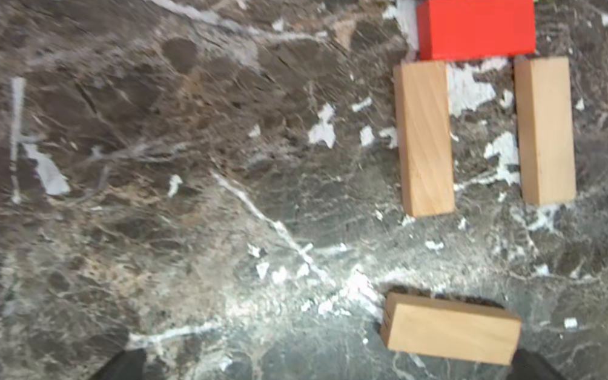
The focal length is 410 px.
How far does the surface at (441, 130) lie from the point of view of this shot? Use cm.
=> 20.7 cm
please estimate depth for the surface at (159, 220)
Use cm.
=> 21.3 cm
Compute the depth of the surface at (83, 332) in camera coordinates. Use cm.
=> 21.7 cm
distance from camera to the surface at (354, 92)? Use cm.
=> 21.4 cm
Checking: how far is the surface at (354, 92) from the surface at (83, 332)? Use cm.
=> 17.7 cm
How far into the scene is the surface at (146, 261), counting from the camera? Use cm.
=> 21.5 cm
